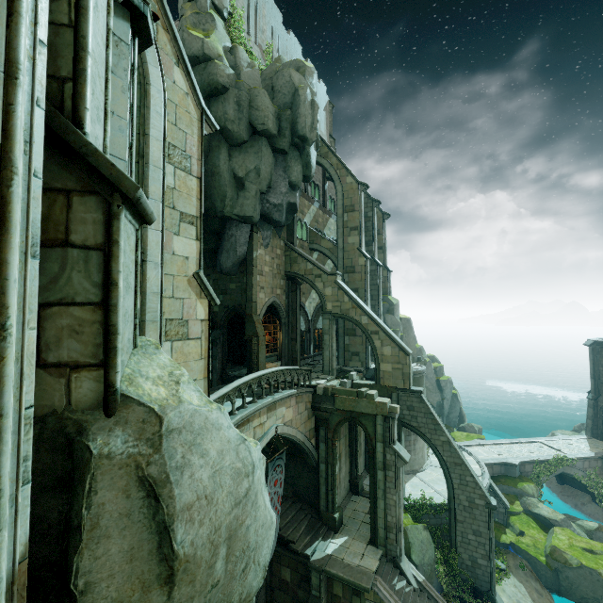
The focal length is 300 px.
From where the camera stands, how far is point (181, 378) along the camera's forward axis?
9.66 ft

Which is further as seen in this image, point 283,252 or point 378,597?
point 283,252

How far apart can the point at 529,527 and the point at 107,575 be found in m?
29.5

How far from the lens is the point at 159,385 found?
274cm

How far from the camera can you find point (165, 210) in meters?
8.98

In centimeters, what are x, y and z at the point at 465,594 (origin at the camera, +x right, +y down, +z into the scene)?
(921, 1639, 1689)

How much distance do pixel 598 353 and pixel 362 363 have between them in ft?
83.9

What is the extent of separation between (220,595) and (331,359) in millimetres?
19748

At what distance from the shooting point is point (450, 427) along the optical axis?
3319 centimetres

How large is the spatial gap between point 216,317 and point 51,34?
2060 cm

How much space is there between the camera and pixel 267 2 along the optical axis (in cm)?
2548

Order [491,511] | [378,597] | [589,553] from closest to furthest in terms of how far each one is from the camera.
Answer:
[378,597]
[491,511]
[589,553]

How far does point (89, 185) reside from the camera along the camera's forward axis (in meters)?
2.48

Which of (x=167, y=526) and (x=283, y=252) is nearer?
(x=167, y=526)

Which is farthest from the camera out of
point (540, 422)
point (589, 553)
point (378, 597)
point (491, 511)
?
point (540, 422)

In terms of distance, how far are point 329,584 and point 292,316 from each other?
15.9m

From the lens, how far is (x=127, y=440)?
2348 millimetres

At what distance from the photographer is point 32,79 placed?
195 cm

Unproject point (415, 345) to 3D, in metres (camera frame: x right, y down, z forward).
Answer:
(12.94, 4.95, 34.09)

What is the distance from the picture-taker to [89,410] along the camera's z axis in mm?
2406

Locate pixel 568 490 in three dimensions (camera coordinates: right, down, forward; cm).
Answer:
(2557, 1808, 2886)

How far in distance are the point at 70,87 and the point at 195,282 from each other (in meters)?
7.68

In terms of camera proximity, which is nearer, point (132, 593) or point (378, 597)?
point (132, 593)
